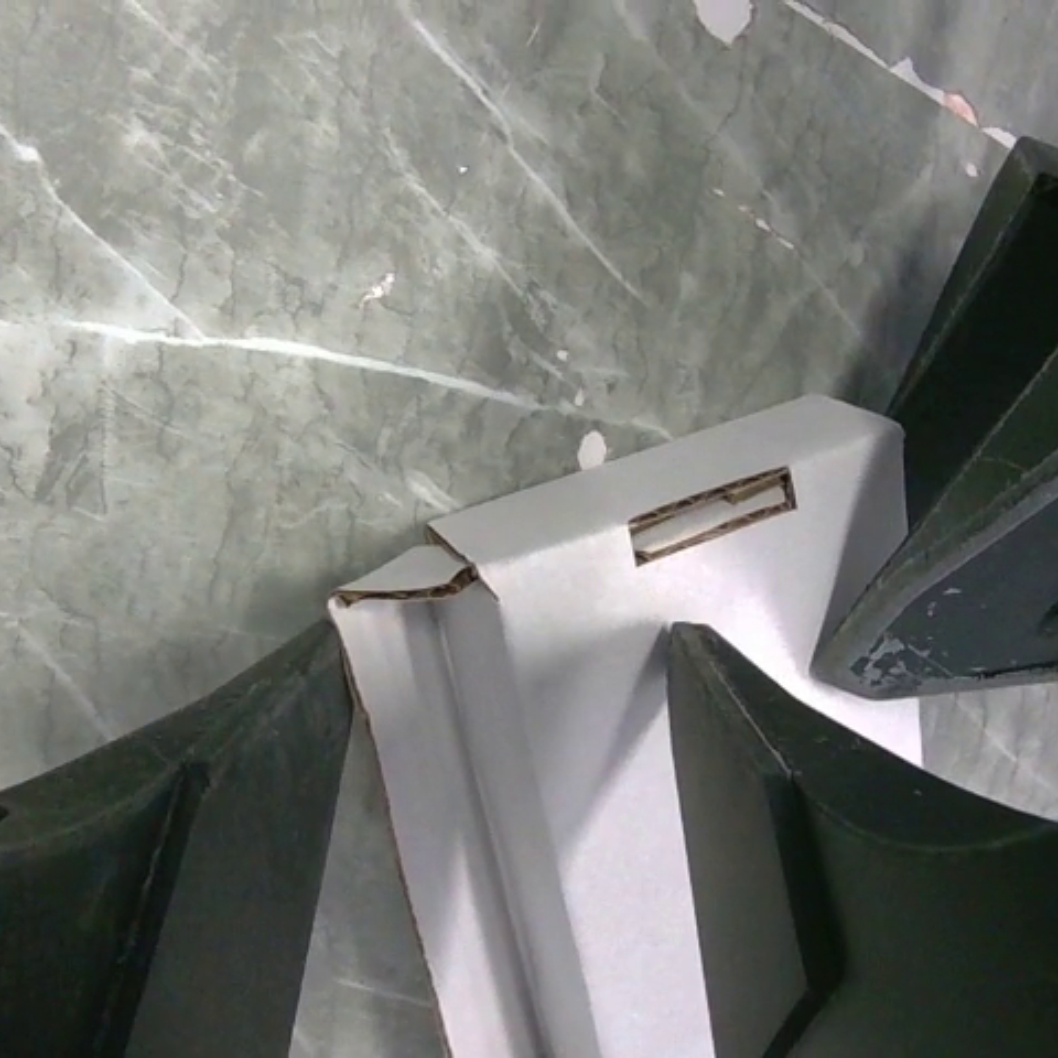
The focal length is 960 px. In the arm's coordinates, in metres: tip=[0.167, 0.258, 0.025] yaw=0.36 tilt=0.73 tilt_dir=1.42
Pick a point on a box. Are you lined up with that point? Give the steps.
Box: pixel (728, 530)
Where the gripper would land if lowered vertically: (511, 644)
Gap right in the picture ≈ 0.036 m
Gap up in the picture ≈ 0.015 m
Picture right, in the arm's axes = (cos(yaw), sin(yaw)) = (cos(0.36), sin(0.36)) = (0.936, 0.352)
Picture up, in the arm's axes = (-sin(yaw), cos(yaw)) = (-0.352, 0.936)
Move = gap right × picture right + gap up × picture up = 0.036 × (0.936, 0.352) + 0.015 × (-0.352, 0.936) = (0.028, 0.027) m
Target = tip + move = (0.167, 0.258) + (0.028, 0.027) = (0.195, 0.285) m
Distance to move = √(0.028² + 0.027²) = 0.039 m
Lined up (within 0.02 m)? 0.039 ≥ 0.02, so no
